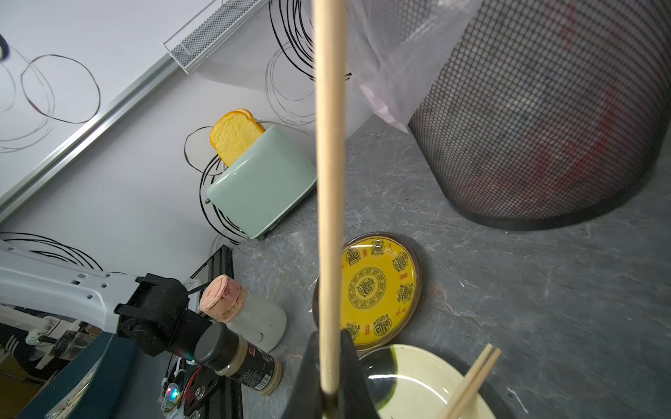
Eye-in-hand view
The camera depth at the stick located at (328,174) is 1.8 in.
Pixel (304,167) sits 21.2 in from the camera.
Looking through the camera, pixel (178,342) is about 14.4 in away.
The range from the camera to pixel (286,392) is 10.9 in.
The depth gap between pixel (556,386) and the farther pixel (136,26) is 12.6 in.
Of pixel (496,325) and pixel (109,211), the more remote from the camera is pixel (109,211).
